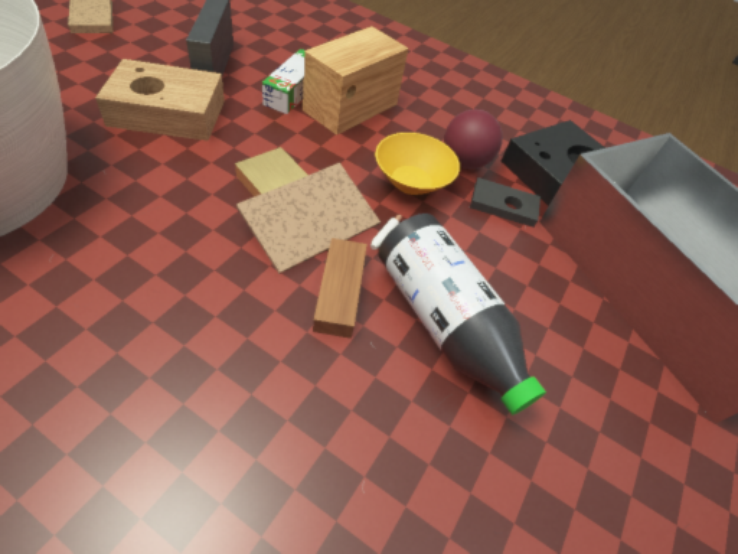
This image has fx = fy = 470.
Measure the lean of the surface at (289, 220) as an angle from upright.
72 degrees
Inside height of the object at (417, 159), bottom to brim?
2.8 cm
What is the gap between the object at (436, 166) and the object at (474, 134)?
0.6 cm
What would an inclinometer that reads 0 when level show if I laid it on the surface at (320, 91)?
90 degrees
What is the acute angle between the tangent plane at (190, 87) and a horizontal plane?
0 degrees
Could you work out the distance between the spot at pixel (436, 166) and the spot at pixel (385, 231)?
11.5 cm
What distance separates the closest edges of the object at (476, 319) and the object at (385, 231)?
2.0 cm
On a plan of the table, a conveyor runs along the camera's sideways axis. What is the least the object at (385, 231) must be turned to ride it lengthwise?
58 degrees
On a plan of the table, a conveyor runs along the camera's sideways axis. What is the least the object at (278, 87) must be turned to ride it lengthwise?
67 degrees
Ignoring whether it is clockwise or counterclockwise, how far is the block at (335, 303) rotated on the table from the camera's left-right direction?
84 degrees
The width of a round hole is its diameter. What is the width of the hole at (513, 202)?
2.0 cm
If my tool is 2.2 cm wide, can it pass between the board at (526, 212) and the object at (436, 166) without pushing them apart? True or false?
true
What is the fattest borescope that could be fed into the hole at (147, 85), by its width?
3.5 cm
